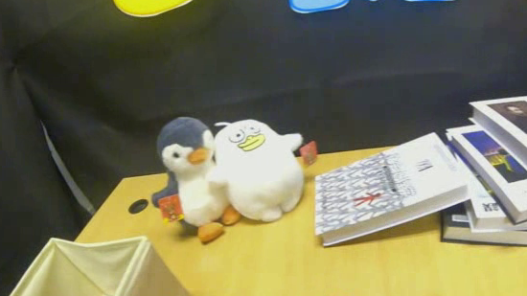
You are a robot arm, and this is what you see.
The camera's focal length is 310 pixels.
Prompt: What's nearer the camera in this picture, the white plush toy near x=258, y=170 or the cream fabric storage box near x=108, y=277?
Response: the cream fabric storage box

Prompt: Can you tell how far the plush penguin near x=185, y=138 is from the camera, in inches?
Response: 19.9in

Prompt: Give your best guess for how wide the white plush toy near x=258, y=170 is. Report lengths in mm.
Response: 158mm

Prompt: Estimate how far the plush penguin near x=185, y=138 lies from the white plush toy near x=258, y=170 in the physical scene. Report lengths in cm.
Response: 13.6cm

